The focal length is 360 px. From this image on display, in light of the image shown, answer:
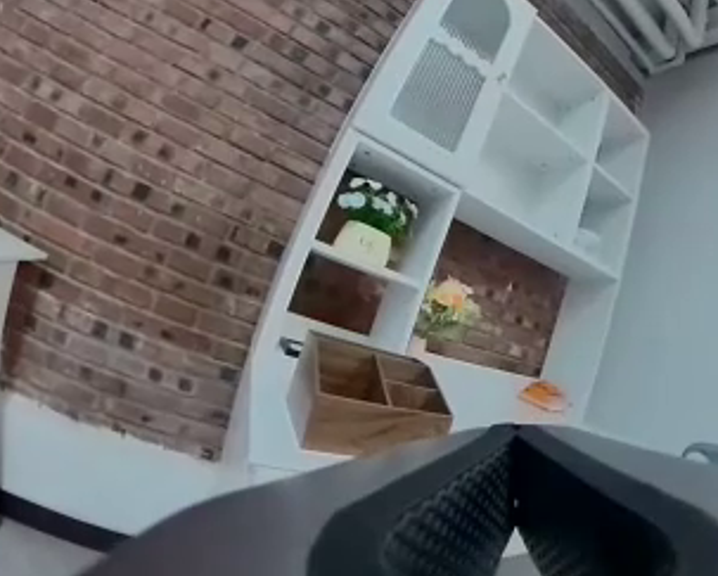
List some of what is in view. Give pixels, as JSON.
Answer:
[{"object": "wooden box", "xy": [370, 394]}]

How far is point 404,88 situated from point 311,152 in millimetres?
372

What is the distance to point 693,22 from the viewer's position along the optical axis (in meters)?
0.91

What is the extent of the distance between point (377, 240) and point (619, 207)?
95.1 cm

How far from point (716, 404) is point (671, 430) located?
7.90 inches

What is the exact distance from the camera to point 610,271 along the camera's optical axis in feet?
3.24

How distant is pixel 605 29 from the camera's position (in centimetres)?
126.2

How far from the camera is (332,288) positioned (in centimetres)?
109.5

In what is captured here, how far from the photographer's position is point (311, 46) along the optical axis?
996 mm

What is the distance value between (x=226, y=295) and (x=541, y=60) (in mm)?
1228

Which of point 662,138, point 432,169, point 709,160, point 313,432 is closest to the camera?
point 313,432

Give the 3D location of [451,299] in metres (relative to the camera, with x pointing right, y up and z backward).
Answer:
(0.223, -0.031, -0.874)

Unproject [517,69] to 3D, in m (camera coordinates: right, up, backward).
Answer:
(0.512, 0.794, -1.056)

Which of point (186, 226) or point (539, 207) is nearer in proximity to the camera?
point (186, 226)

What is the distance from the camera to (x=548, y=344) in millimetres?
1351

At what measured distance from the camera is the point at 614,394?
3.902 feet

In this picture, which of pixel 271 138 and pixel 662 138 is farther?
pixel 662 138

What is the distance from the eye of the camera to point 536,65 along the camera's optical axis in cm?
99.2
